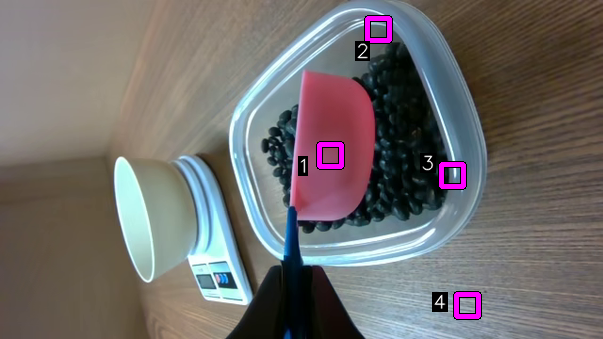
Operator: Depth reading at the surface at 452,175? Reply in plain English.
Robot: Along the camera's viewing axis, the surface at 452,175 is 4.3 inches out.
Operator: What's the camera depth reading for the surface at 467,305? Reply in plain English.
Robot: Measured from the camera, the surface at 467,305 is 7.5 inches away.
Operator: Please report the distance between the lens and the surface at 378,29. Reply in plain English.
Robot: Relative to the camera, the surface at 378,29 sits at a depth of 5.5 inches.
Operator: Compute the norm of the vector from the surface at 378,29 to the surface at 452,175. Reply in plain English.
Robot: The real-world distance between the surface at 378,29 and the surface at 452,175 is approximately 2.9 inches.
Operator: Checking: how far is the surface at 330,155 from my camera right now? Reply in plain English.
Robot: In camera coordinates, the surface at 330,155 has a depth of 5.0 inches.
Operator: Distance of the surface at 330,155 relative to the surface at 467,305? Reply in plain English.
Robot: The vector from the surface at 467,305 to the surface at 330,155 has a length of 5.7 inches.
